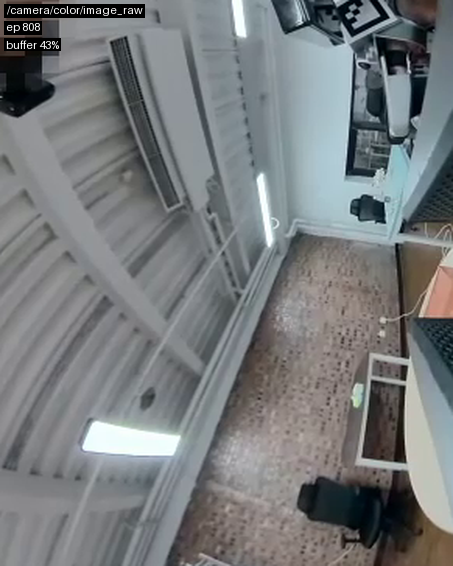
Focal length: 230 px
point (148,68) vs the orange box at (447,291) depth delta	76 centimetres
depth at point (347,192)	378 centimetres
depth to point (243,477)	239 centimetres
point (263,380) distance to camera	312 centimetres
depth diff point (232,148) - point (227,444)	53 centimetres
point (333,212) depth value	419 centimetres
